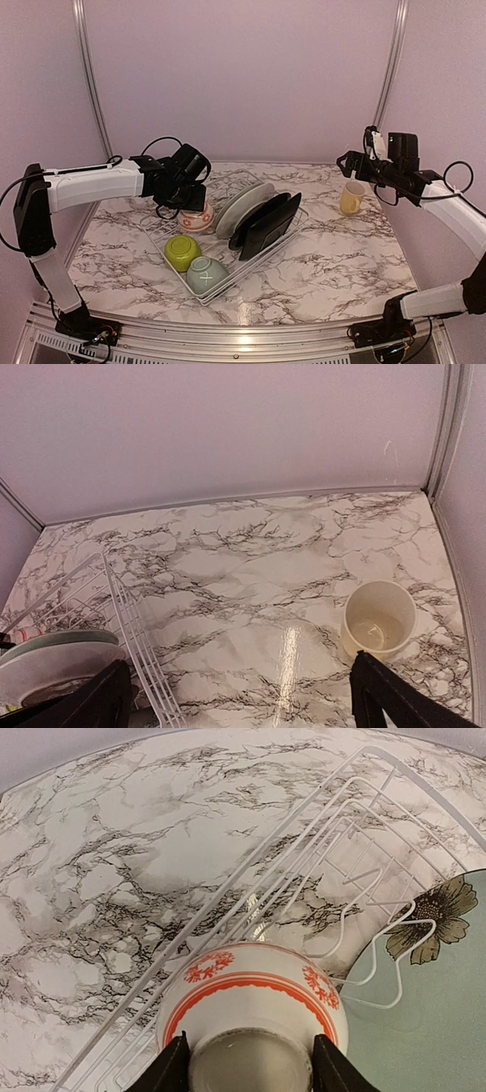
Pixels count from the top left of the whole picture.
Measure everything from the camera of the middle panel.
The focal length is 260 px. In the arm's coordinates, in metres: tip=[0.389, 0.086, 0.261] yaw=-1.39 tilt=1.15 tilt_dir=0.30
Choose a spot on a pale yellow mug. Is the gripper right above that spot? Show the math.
Pale yellow mug: at (377, 626)
Going straight down, the gripper lands at: (290, 705)
Gap right in the image ≈ 0.127 m
Gap up in the image ≈ 0.085 m
Image right, in the arm's axes = (cos(yaw), sin(yaw)) = (cos(-1.39), sin(-1.39)) = (0.180, -0.984)
Image up, in the arm's axes = (-sin(yaw), cos(yaw)) = (0.984, 0.180)
Move = gap right × image right + gap up × image up = 0.127 × (0.180, -0.984) + 0.085 × (0.984, 0.180) = (0.107, -0.110) m
Goal = tip + move = (0.389, 0.086) + (0.107, -0.110) = (0.496, -0.024) m
Length of the move = √(0.107² + (-0.110)²) = 0.153 m
Lined up (within 0.02 m)? 0.153 ≥ 0.02, so no
